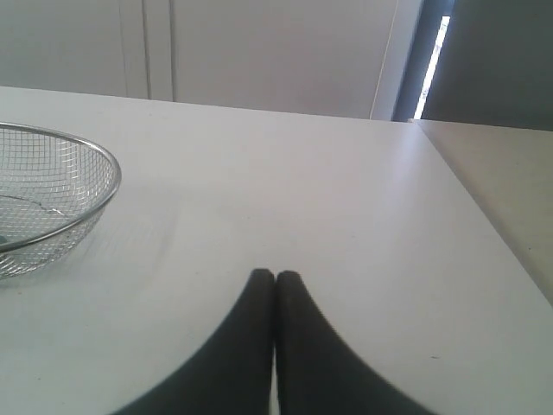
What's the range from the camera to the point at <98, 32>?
About 94.8 centimeters

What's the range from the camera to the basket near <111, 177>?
About 38.4 centimeters

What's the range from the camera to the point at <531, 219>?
About 48.9 centimeters

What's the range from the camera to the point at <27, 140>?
About 45.1 centimeters

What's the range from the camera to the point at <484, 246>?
About 41.1 centimeters

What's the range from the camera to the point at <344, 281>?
About 35.7 centimeters

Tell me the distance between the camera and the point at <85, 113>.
About 62.7 centimeters

